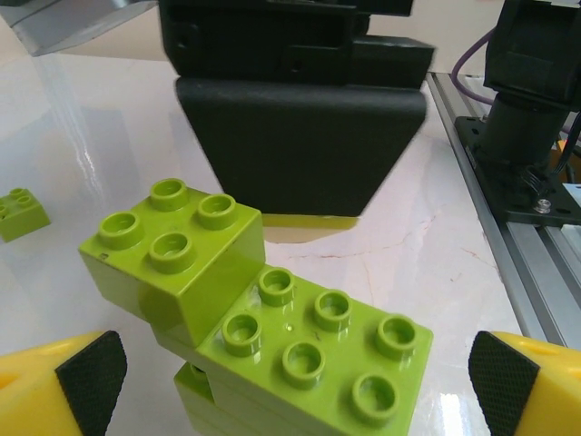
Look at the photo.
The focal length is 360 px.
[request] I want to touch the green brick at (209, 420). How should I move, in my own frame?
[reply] left: 26 mm, down: 29 mm and back: 0 mm
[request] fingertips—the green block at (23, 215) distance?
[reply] 260 mm
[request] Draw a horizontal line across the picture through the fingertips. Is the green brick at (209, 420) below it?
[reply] yes
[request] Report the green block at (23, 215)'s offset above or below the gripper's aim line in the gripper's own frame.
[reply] down: 39 mm
